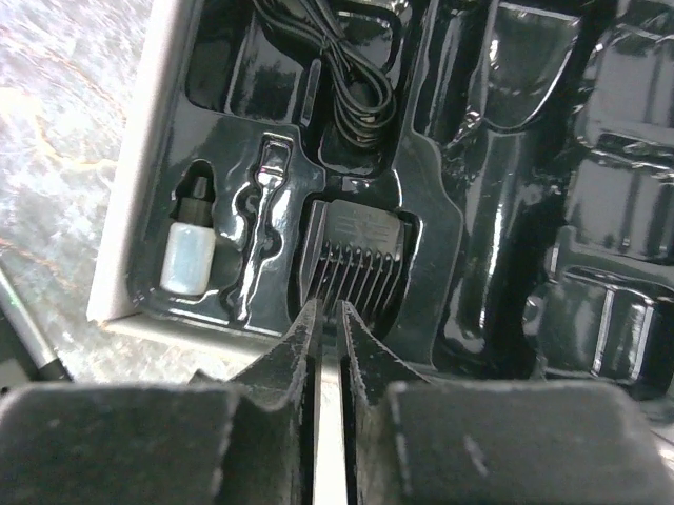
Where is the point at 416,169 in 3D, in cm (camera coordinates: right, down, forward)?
(3.7, -3.8, 18.6)

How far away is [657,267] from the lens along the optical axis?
0.182m

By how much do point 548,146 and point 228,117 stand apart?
0.152 metres

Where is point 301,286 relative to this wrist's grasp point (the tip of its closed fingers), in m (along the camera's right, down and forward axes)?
(-0.013, -0.006, 0.038)

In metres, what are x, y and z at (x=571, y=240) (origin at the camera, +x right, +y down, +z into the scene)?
(0.110, -0.006, 0.190)

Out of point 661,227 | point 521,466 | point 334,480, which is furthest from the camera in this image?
point 334,480

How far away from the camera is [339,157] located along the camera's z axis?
21.0 cm

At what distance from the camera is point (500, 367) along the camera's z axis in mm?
191

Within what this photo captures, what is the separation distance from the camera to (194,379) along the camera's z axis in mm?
236

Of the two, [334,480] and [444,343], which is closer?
[444,343]

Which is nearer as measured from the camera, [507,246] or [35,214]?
[507,246]

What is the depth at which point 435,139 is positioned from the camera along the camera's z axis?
188 mm

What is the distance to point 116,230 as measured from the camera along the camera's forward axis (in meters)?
0.181

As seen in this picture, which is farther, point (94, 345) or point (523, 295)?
point (94, 345)

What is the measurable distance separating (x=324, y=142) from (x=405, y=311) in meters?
0.094

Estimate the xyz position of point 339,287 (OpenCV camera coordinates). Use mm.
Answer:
(2, 16, 191)

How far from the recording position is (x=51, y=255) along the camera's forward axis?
23.9cm

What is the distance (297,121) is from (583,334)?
17.0cm

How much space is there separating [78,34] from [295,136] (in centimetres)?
16.2

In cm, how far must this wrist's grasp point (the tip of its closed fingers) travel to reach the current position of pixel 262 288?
4.8

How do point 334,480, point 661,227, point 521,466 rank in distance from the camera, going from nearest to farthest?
point 521,466 → point 661,227 → point 334,480

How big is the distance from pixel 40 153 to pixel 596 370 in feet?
1.050

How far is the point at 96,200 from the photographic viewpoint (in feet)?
0.783

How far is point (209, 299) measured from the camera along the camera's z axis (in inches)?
7.30

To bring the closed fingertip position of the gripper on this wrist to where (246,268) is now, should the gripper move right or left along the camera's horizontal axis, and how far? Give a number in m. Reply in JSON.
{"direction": "left", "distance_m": 0.038}

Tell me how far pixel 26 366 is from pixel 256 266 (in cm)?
16.3

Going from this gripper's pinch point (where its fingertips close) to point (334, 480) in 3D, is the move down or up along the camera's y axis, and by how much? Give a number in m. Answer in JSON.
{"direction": "down", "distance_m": 0.110}
